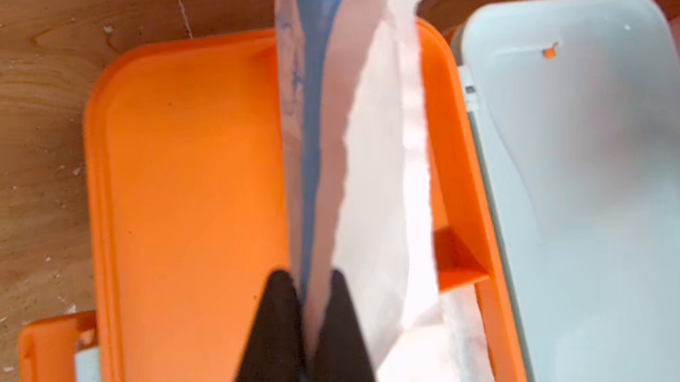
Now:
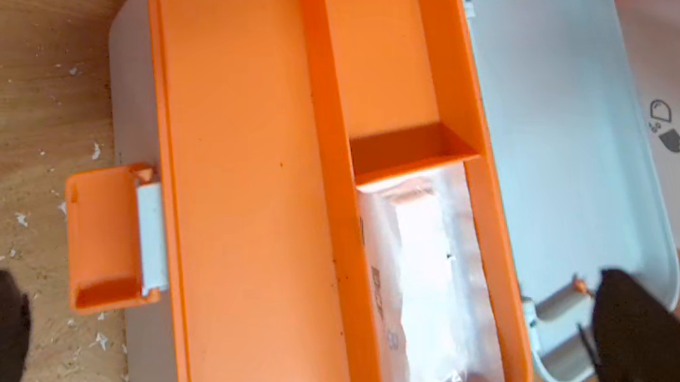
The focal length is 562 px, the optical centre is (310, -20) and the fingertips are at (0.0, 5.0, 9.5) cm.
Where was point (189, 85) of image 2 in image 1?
[137, 227]
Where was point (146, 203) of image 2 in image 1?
[85, 371]
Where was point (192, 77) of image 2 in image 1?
[140, 217]
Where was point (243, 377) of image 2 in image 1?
out of view
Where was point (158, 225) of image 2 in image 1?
out of view
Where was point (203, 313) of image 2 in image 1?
out of view
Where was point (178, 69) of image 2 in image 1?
[124, 210]
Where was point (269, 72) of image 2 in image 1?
[232, 200]
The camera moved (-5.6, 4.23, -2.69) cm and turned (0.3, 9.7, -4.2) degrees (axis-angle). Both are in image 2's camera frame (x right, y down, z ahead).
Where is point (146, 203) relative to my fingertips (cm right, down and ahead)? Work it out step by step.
Match in image 1: (85, 371)
Lens distortion: small
Corrected for the turn = (85, 371) rotated by (-0.3, -9.7, 4.2) degrees = (-68, 390)
Disparity in x = -68 - 146 = -214 px
Pixels from centre = -68 - 310 = -378 px
Depth = (focal length × move right - pixels from centre × move ahead) / disparity = (562 × (-5.6) - (-378) × (-2.69)) / (-214) = (-3147.2 - 1016.82) / (-214) = -4164.02 / (-214) = 19.5 cm
Right of the camera ≈ -5.7 cm
Down from the camera ≈ 7.2 cm
From the fingertips = (right, down, depth) - fingertips = (-5.7, 7.2, 19.5) - (0.0, 5.0, 9.5) = (-5.7, 2.2, 10.0) cm
If I closed now, would that point be between the fingertips? no
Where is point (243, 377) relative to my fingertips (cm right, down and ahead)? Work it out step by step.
Match in image 1: out of view, so can't triangulate
Estimated depth ≈ 21.6 cm
Right of the camera ≈ -2.6 cm
Down from the camera ≈ 14.3 cm
From the fingertips = (right, down, depth) - fingertips = (-2.6, 14.3, 21.6) - (0.0, 5.0, 9.5) = (-2.6, 9.3, 12.1) cm
If I closed now, would that point be between the fingertips? no
